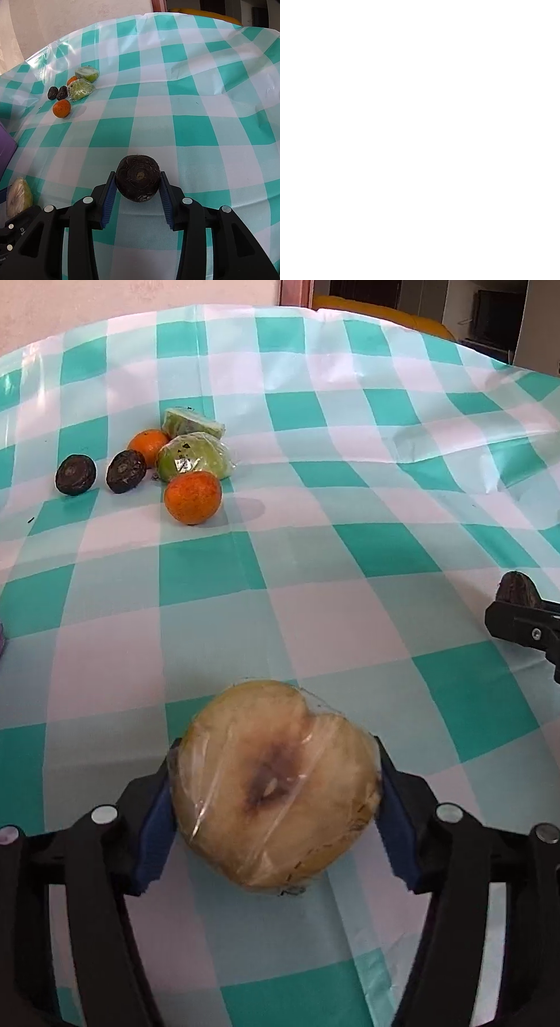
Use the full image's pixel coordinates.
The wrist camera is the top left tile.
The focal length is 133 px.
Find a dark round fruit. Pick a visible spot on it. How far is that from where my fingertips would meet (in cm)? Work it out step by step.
Where the fingertips would meet: at (138, 179), depth: about 12.9 cm
Dark round fruit: at (138, 181), depth: about 10.4 cm
Ahead = object depth - fingertip depth = 10.4 - 12.9 = -2.5 cm
Right of the fingertips: about -0.1 cm
Down from the fingertips: about -0.6 cm
Total distance = sqrt(ahead^2 + right^2 + down^2) = sqrt((-2.5)^2 + (-0.1)^2 + (-0.6)^2) = 2.6 cm
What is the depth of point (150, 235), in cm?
9.8
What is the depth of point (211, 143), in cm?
14.8
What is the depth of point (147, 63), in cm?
27.8
